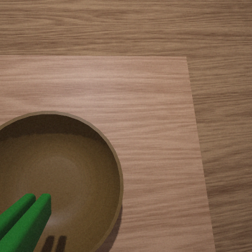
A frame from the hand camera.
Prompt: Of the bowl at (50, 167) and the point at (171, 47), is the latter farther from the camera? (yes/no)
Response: yes

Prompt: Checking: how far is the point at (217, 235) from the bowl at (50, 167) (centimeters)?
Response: approximately 19.5 cm

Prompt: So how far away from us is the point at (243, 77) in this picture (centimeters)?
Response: approximately 25.2 cm

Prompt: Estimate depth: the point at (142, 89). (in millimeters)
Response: approximately 223 mm

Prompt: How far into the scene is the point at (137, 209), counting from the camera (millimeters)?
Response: approximately 195 mm

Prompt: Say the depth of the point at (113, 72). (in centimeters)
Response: approximately 22.1 cm

